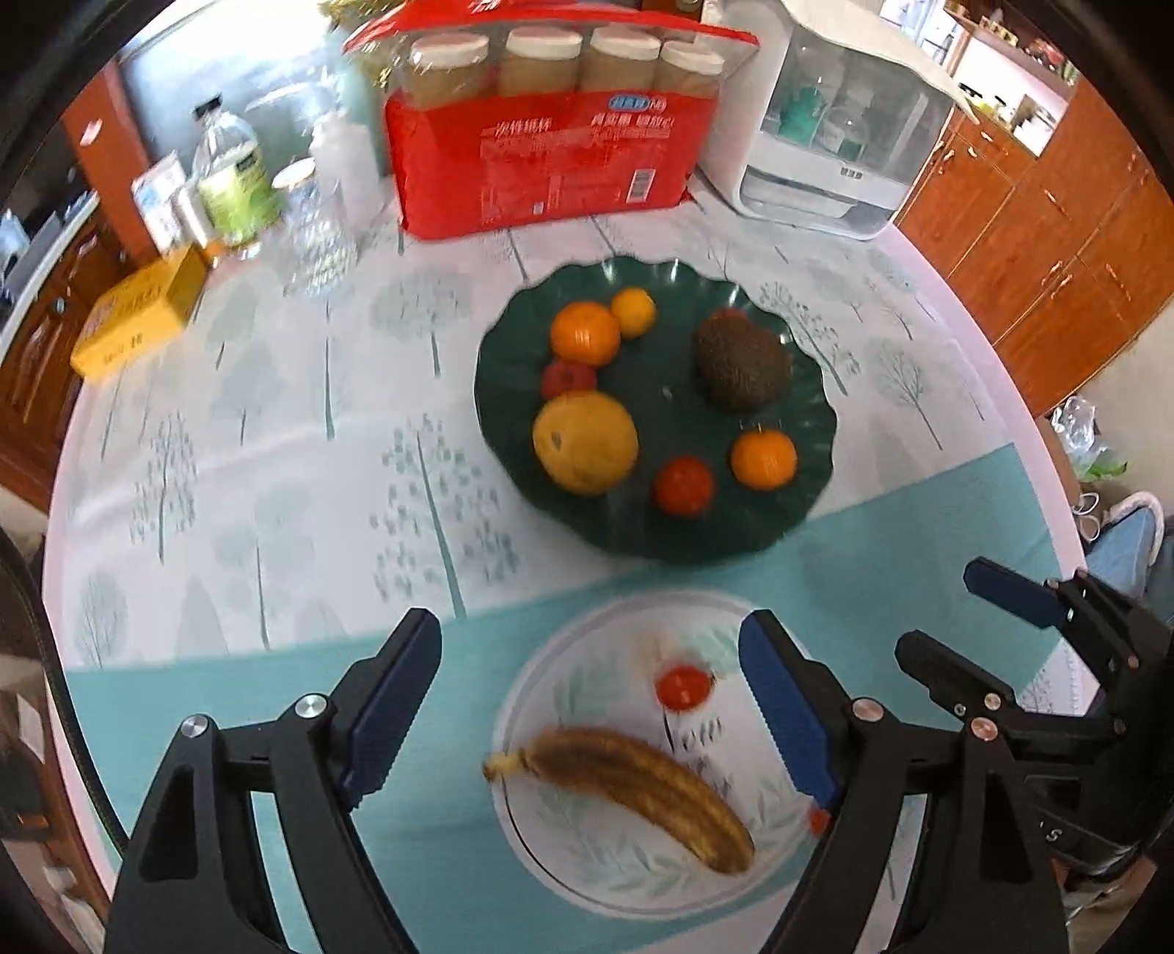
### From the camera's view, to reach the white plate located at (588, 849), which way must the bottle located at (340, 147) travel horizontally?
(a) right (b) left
(a)

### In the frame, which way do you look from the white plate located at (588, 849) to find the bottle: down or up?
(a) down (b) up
(b)

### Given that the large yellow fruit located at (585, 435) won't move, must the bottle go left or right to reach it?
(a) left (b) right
(b)

